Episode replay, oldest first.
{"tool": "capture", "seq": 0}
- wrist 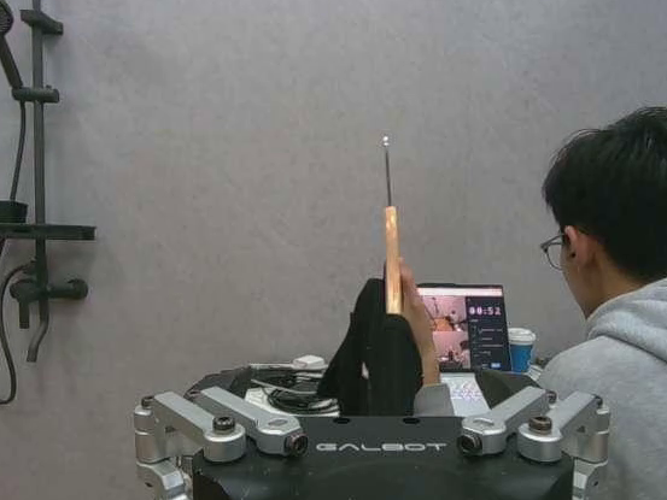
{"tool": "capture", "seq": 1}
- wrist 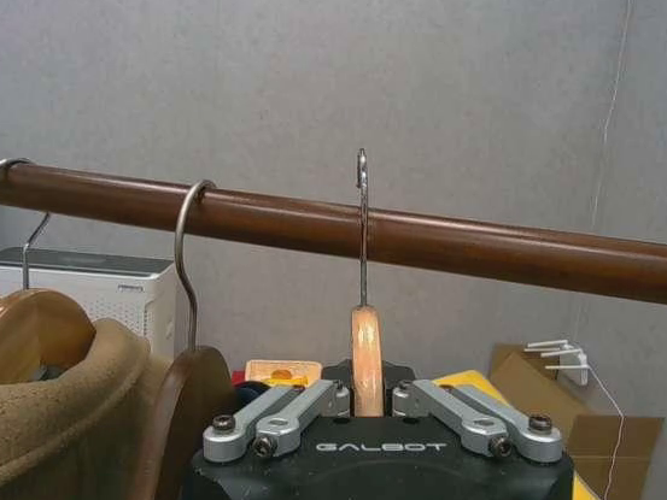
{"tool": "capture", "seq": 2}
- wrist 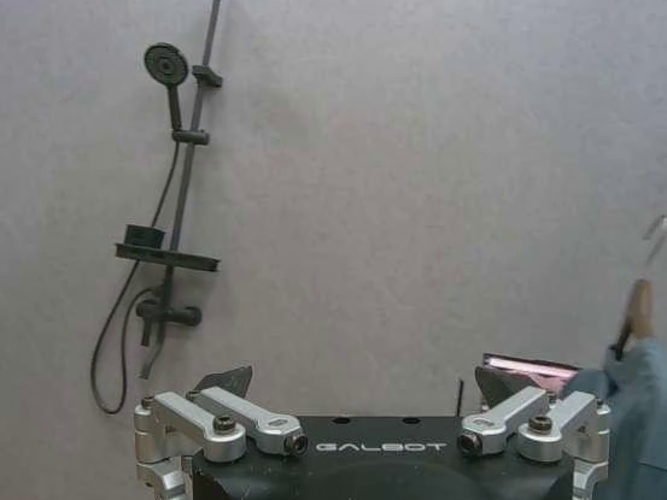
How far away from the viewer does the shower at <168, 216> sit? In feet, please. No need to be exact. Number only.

5

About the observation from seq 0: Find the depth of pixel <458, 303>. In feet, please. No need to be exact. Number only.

4

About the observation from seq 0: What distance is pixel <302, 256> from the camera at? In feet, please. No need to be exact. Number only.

5

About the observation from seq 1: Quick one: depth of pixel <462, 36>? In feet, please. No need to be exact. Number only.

6

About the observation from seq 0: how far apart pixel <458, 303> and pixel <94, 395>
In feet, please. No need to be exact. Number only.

4

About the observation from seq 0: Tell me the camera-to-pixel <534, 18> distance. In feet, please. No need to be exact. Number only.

5

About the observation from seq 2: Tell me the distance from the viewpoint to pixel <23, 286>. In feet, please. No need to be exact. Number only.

5

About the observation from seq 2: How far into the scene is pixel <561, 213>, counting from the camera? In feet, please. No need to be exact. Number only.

5

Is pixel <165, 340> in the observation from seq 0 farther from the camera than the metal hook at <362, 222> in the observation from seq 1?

yes

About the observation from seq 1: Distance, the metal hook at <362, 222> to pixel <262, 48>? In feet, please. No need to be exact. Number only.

6

